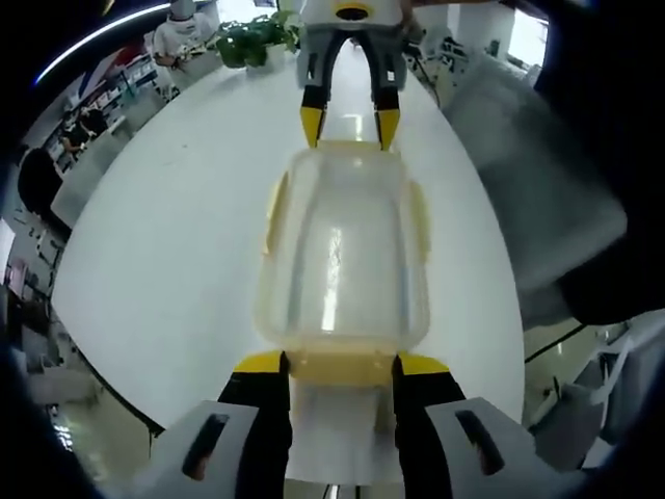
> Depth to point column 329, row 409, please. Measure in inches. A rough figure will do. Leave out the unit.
6
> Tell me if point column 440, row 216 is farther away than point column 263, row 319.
yes
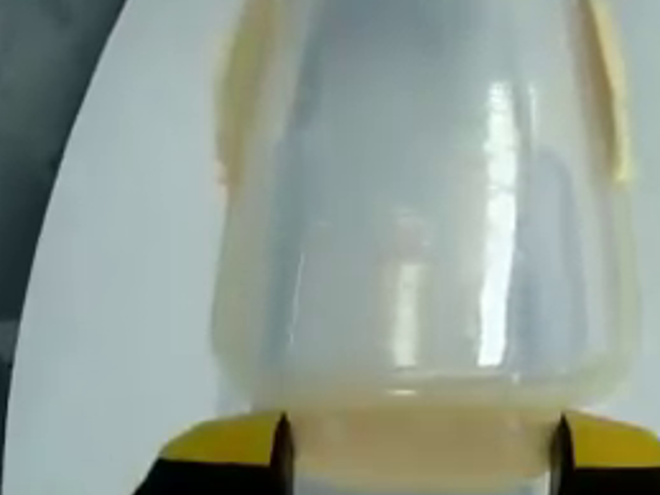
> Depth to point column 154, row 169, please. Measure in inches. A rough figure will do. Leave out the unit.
10
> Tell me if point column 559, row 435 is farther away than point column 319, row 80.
no
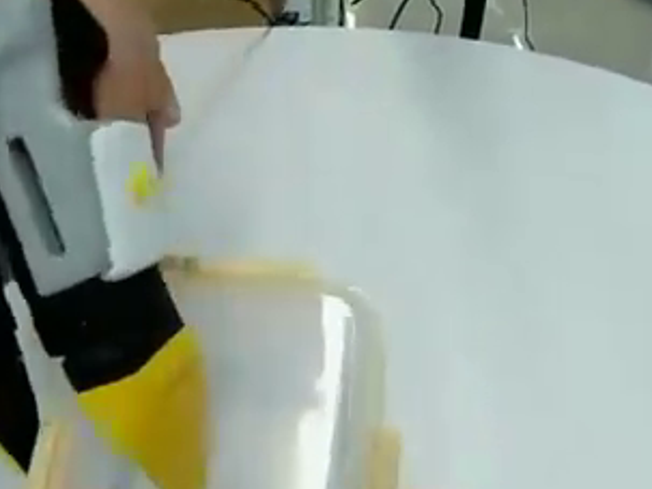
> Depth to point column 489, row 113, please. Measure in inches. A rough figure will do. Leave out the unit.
14
